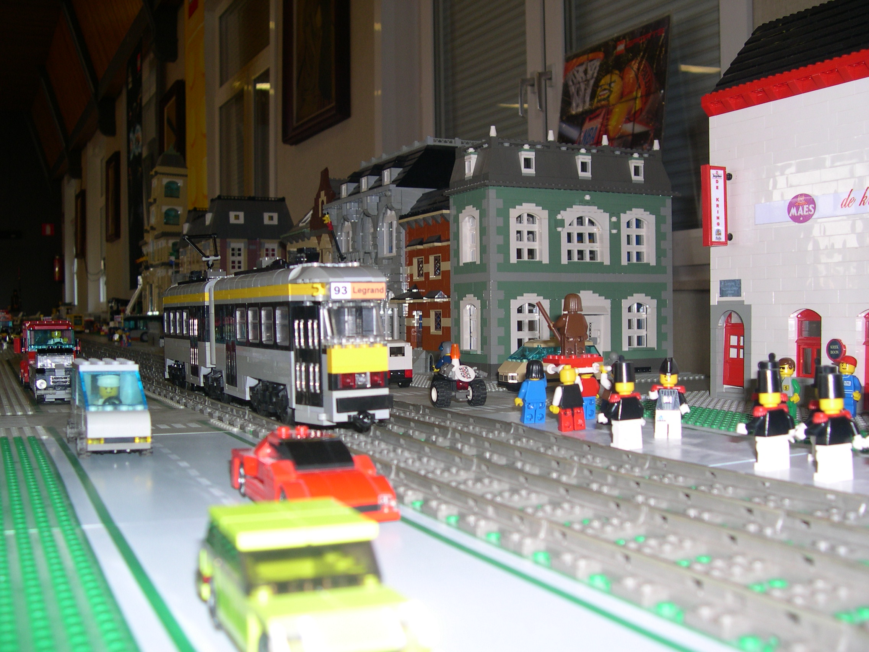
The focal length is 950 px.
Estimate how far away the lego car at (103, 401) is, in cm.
54.4
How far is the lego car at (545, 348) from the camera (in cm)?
93.9
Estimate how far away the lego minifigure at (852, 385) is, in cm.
62.5
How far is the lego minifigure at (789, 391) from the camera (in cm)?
63.3
